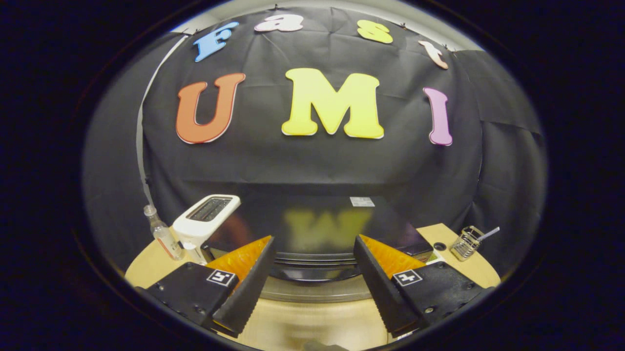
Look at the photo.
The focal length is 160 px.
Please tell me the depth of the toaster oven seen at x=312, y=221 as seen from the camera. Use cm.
approximately 25.5 cm

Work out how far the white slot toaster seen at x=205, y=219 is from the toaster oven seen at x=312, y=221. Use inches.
approximately 9.6 in

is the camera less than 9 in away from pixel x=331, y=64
no

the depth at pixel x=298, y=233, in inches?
approximately 8.7 in

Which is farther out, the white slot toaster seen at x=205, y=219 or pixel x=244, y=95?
pixel x=244, y=95

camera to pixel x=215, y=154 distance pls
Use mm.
approximately 462 mm

